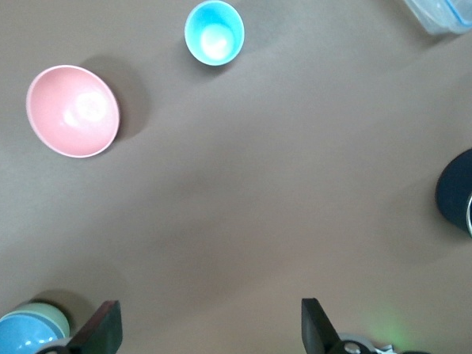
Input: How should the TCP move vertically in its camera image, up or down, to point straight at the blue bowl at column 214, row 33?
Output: up
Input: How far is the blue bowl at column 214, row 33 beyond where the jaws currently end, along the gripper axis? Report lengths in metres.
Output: 0.332
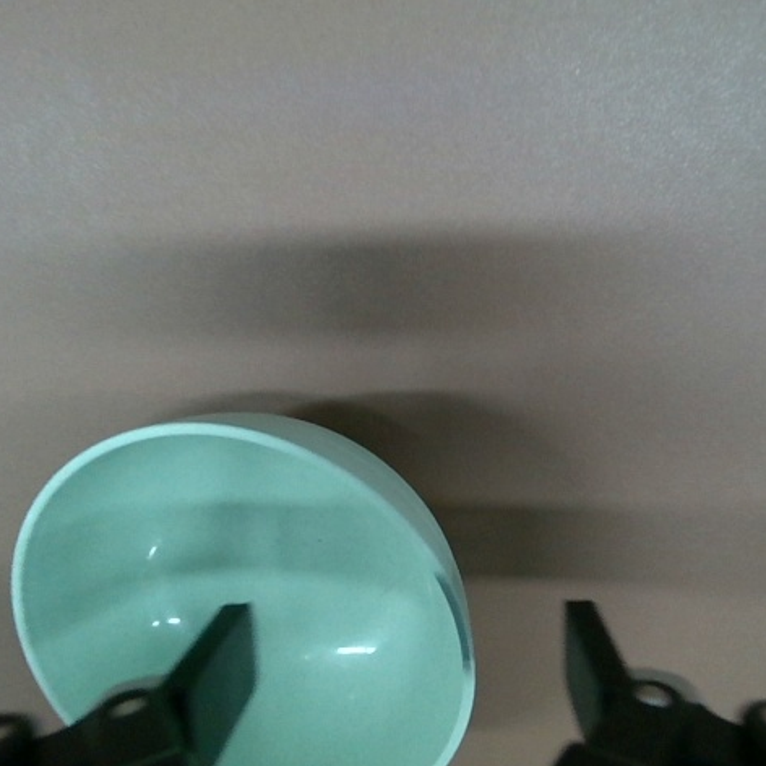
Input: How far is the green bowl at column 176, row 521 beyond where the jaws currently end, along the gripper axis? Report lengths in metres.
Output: 0.051
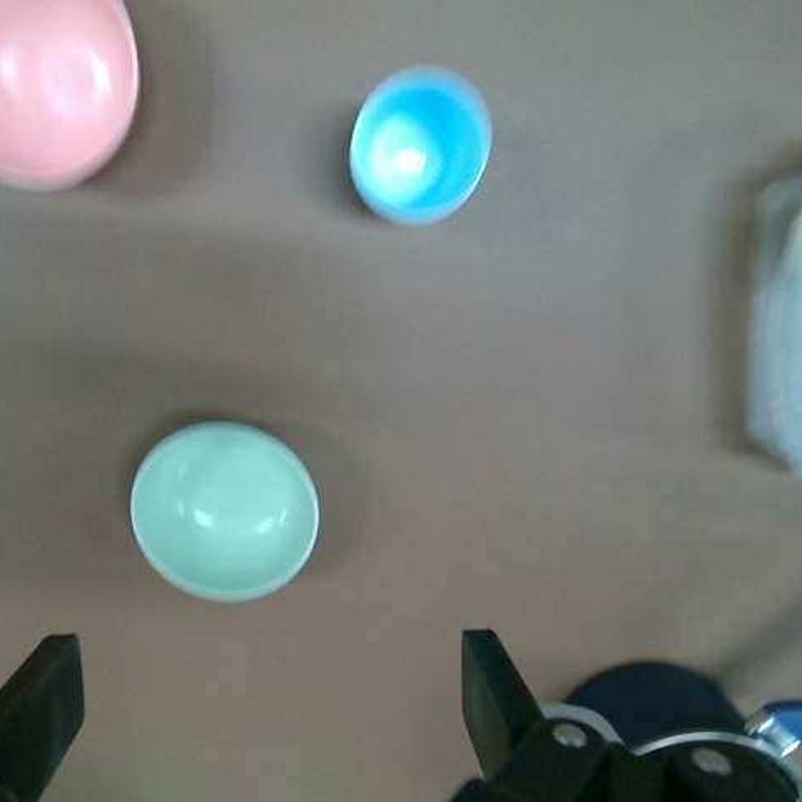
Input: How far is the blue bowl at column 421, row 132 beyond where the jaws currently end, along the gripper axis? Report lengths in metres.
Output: 0.286
